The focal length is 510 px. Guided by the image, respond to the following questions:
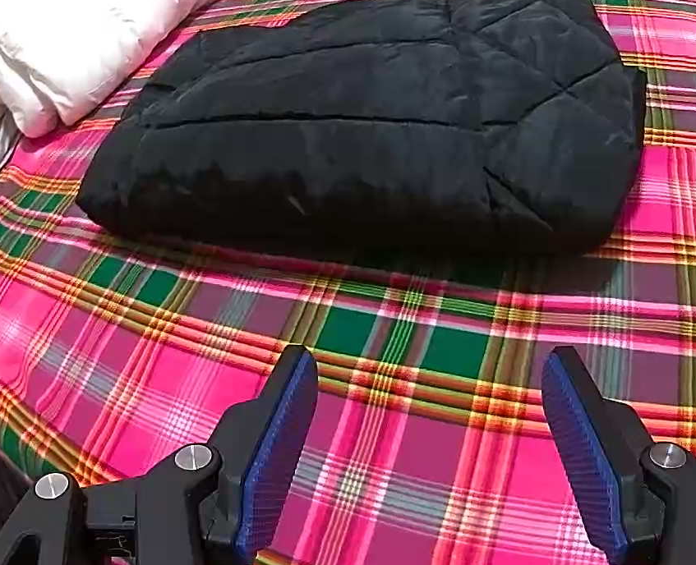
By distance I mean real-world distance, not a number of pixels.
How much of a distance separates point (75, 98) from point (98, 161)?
34.0cm

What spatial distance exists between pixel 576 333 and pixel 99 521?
29.5 cm

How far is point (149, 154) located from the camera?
40.8 cm

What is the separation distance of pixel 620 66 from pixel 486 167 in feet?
0.514

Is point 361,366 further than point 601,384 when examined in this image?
Yes

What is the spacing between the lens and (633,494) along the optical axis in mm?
69

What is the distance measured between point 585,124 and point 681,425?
206 millimetres

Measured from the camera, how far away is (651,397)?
0.258 metres

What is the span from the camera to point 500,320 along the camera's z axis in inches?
12.83

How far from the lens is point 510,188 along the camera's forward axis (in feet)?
0.980

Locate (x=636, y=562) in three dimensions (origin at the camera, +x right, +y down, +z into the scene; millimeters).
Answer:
(45, 48, 64)

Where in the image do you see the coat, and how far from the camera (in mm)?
[371, 114], 330 mm

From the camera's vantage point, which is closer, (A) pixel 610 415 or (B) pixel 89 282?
(A) pixel 610 415

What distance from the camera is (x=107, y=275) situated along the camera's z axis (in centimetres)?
46.6

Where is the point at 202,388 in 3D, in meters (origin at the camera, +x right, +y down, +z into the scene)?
(-0.109, 0.079, 0.358)

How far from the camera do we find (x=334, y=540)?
0.271 meters

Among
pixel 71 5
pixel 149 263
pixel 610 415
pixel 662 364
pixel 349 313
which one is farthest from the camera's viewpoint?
pixel 71 5

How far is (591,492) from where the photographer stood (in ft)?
0.266
